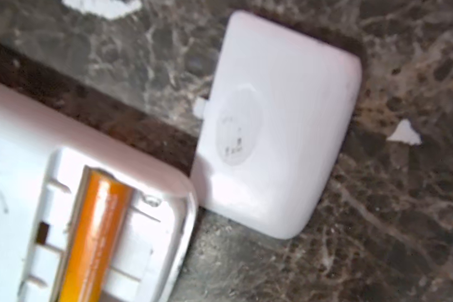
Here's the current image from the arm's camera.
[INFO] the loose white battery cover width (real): 3.6cm
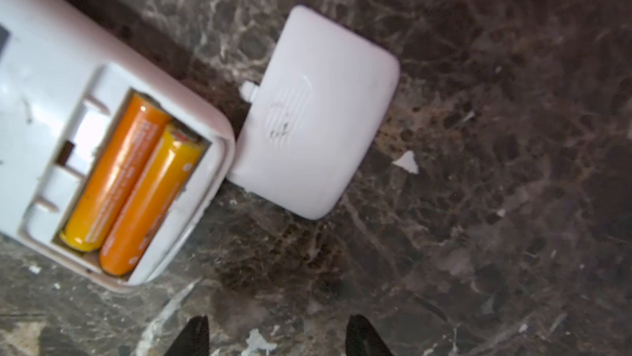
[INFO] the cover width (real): 3.8cm
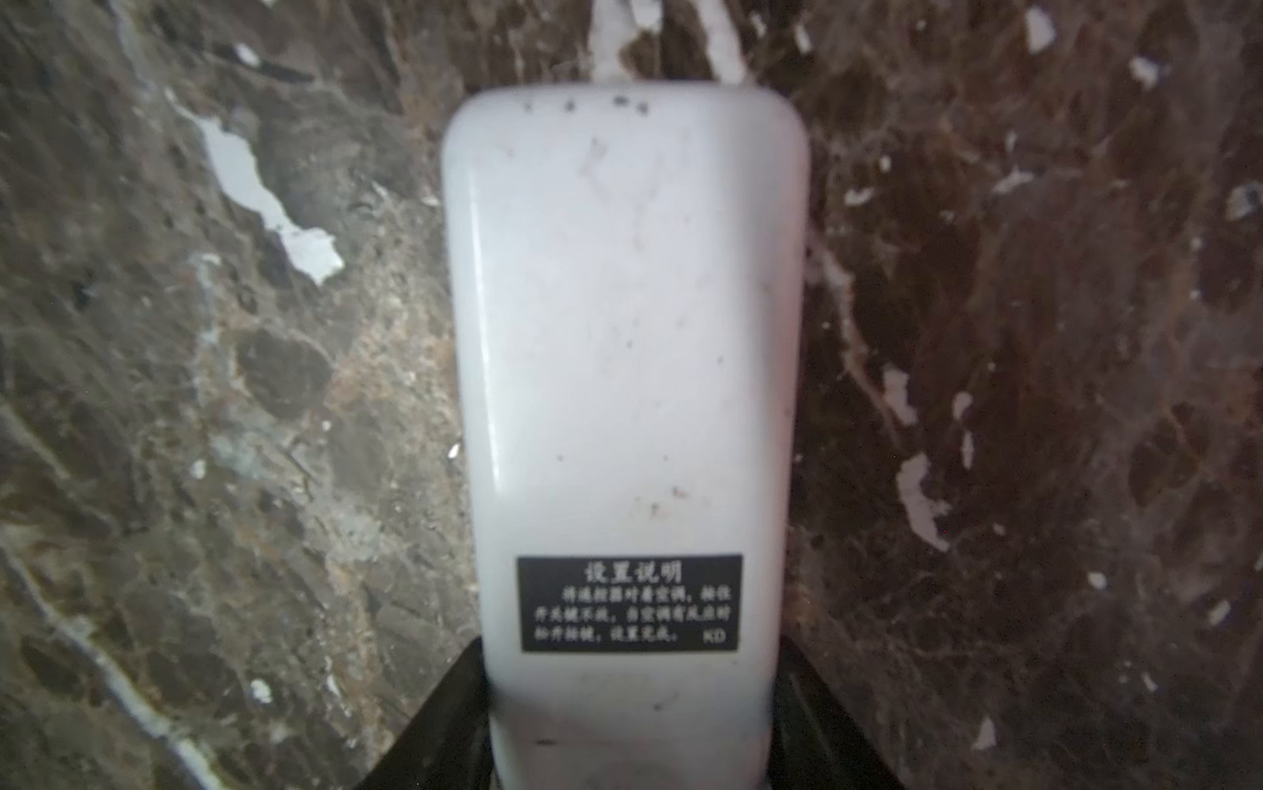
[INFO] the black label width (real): 1.6cm
